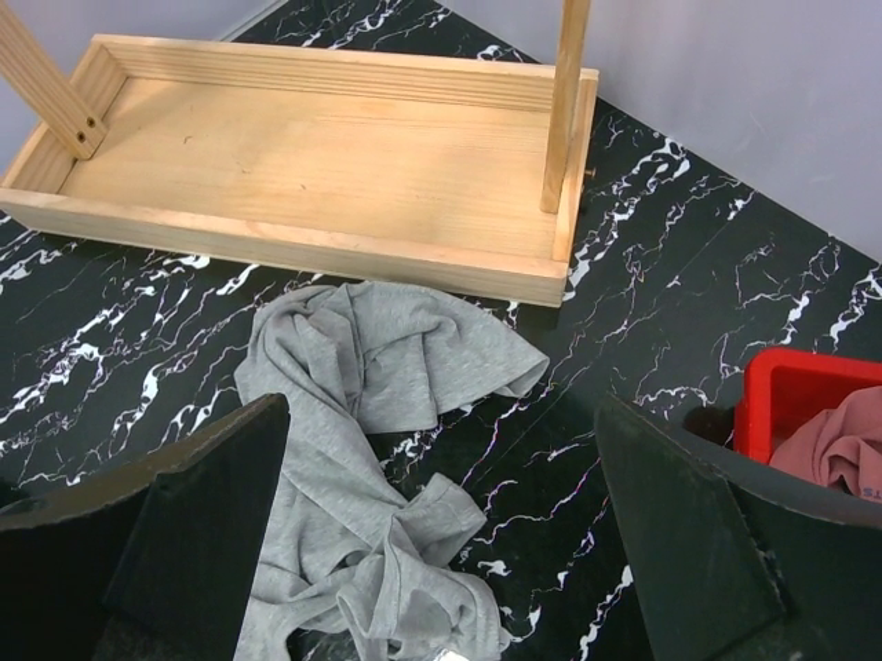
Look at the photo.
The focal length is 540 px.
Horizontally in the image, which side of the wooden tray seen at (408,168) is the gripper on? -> right
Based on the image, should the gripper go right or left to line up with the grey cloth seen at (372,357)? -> left
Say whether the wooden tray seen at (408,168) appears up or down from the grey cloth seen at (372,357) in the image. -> up
